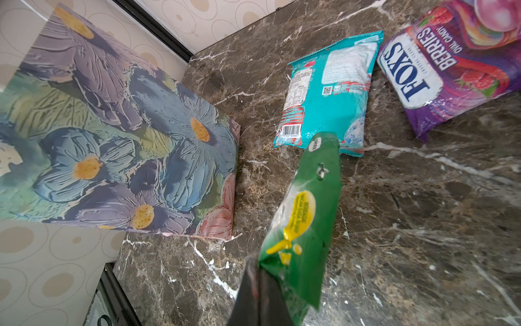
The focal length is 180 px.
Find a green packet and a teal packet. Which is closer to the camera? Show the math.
Green packet: pixel (297, 241), depth ≈ 8.5 cm
Teal packet: pixel (326, 99), depth ≈ 24.0 cm
Comparison: 8.5 < 24.0
Answer: green packet
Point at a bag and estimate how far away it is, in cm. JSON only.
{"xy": [449, 63], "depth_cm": 17.0}
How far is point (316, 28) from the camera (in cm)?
33.7
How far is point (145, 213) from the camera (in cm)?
20.0
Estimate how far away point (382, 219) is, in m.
0.194
